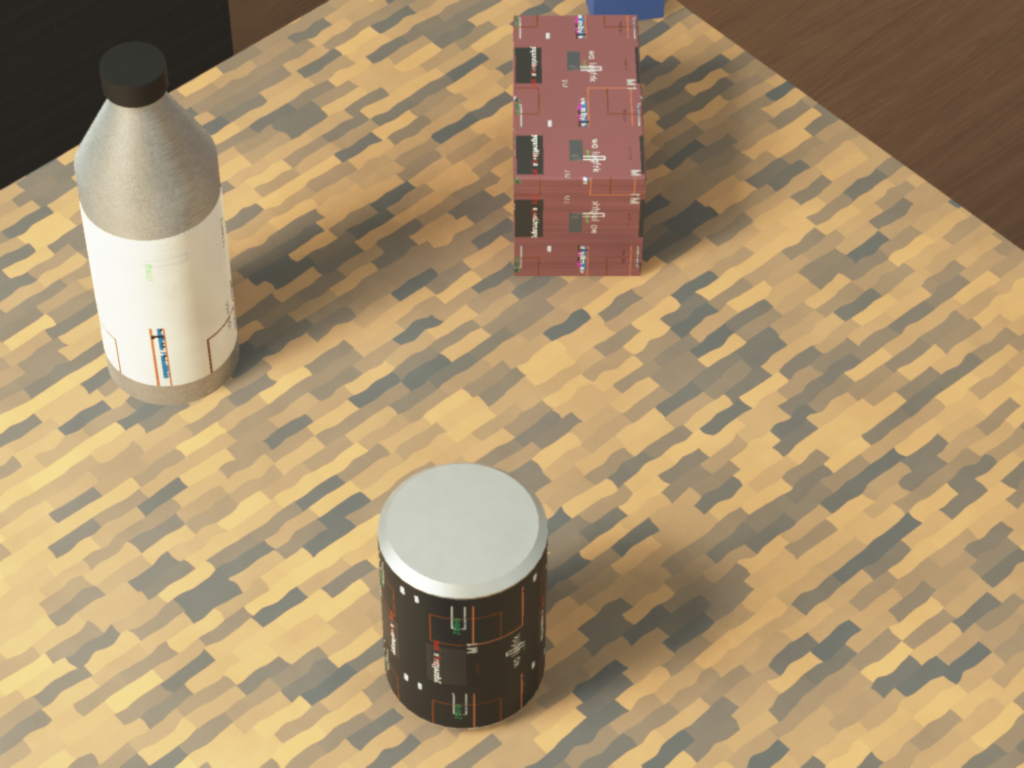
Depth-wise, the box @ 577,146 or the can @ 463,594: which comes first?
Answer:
The can.
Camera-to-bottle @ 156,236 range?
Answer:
1.3 m.
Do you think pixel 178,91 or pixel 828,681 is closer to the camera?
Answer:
Pixel 828,681.
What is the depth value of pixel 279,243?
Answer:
1.4 m.
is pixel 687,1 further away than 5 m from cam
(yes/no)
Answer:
No.
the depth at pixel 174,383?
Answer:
1.3 m.
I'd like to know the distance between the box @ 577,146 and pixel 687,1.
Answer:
1.1 m.
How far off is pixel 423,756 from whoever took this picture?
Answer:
1.2 m.
